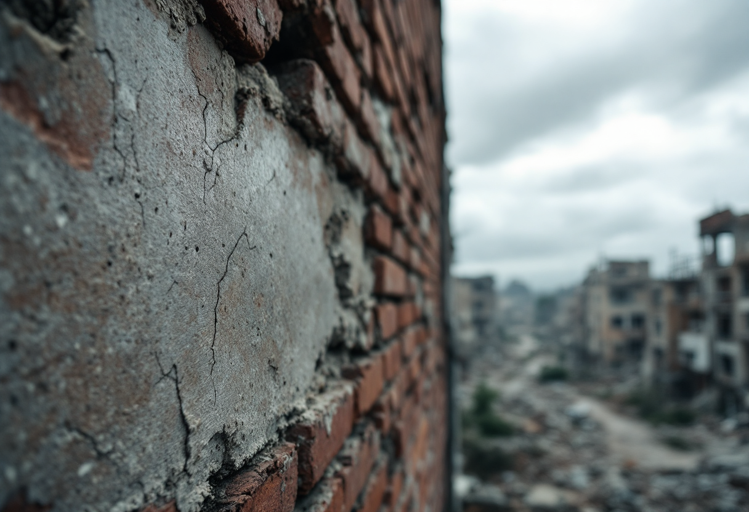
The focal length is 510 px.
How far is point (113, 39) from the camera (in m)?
0.548
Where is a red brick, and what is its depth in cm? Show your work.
Position in the image: (323, 433)
Edge pixels: (299, 491), (344, 384)
Span in pixels = √((344 - 299)² + (491 - 384)²) = 116 px
Physical span ≈ 14.0 cm
Distance from the camera = focal length × physical span / span in pixels = 510 × 14.0 / 116 = 61.6 cm
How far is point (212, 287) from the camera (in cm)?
56.9
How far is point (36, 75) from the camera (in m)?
0.539
